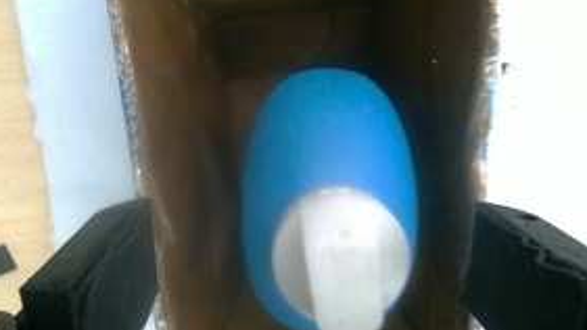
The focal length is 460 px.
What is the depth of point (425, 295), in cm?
16.6
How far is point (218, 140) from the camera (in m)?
0.236
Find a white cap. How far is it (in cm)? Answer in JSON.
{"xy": [341, 249], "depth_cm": 11.2}
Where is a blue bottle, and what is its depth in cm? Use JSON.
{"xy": [329, 184], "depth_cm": 11.9}
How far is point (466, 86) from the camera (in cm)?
12.9
